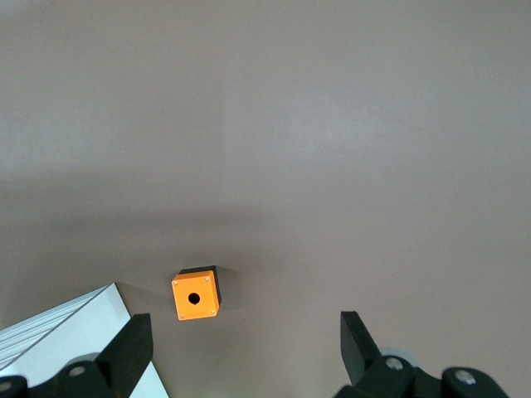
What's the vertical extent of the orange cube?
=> Approx. 6.5 cm
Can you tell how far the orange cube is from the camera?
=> Approx. 58.5 cm
